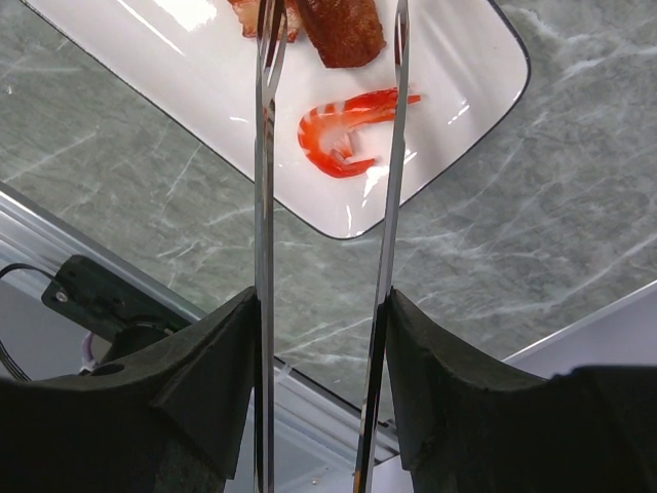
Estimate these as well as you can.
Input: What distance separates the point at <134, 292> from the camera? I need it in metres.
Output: 0.344 metres
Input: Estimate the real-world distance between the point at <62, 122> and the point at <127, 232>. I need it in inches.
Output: 3.5 inches
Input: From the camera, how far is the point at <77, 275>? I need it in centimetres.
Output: 33.6 centimetres
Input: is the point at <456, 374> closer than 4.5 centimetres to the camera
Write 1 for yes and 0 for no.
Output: 0
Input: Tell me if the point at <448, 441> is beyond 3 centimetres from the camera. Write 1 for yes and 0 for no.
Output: 1
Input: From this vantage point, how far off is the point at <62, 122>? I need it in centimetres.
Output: 26.5 centimetres
